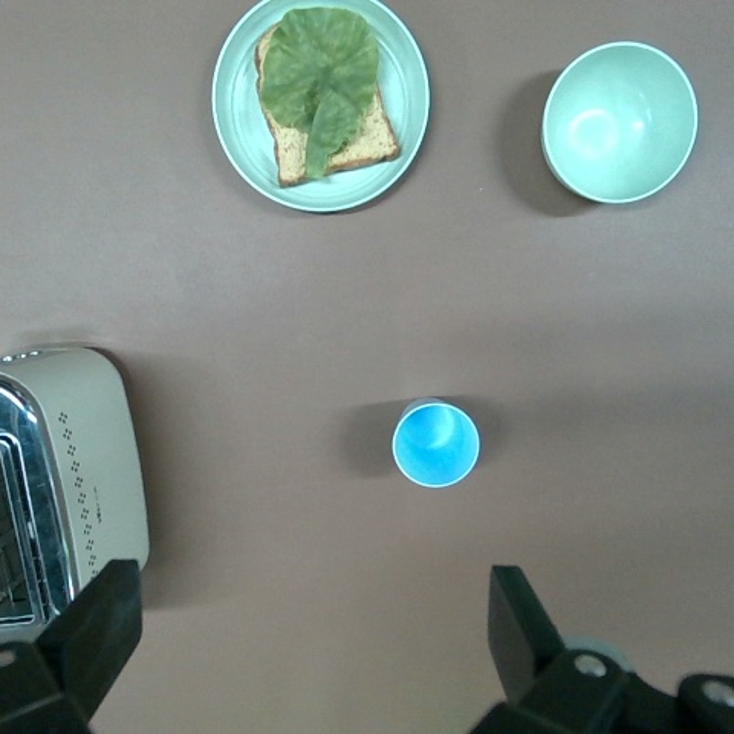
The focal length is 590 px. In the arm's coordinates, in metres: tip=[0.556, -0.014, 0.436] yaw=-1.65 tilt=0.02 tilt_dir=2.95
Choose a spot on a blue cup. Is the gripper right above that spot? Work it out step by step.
Blue cup: pixel (435, 439)
Spot straight below the gripper: (344, 387)
Offset right in the picture ≈ 0.091 m
Offset up in the picture ≈ -0.054 m
Picture right, in the arm's axes = (cos(yaw), sin(yaw)) = (cos(-1.65), sin(-1.65)) = (-0.079, -0.997)
Picture up, in the arm's axes = (-sin(yaw), cos(yaw)) = (0.997, -0.079)
Move = offset right × picture right + offset up × picture up = 0.091 × (-0.079, -0.997) + (-0.054) × (0.997, -0.079) = (-0.061, -0.086) m
New position = tip + move = (0.556, -0.014) + (-0.061, -0.086) = (0.495, -0.100) m
Length of the move = √((-0.061)² + (-0.086)²) = 0.105 m
Lined up (within 0.02 m)? 0.105 ≥ 0.02, so no
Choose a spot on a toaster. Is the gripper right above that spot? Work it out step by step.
Toaster: pixel (20, 436)
Spot straight below the gripper: (344, 387)
Offset right in the picture ≈ -0.235 m
Offset up in the picture ≈ -0.010 m
Picture right, in the arm's axes = (cos(yaw), sin(yaw)) = (cos(-1.65), sin(-1.65)) = (-0.079, -0.997)
Picture up, in the arm's axes = (-sin(yaw), cos(yaw)) = (0.997, -0.079)
Move = offset right × picture right + offset up × picture up = -0.235 × (-0.079, -0.997) + (-0.010) × (0.997, -0.079) = (0.009, 0.235) m
New position = tip + move = (0.556, -0.014) + (0.009, 0.235) = (0.565, 0.221) m
Length of the move = √(0.009² + 0.235²) = 0.235 m
Lined up (within 0.02 m)? 0.235 ≥ 0.02, so no
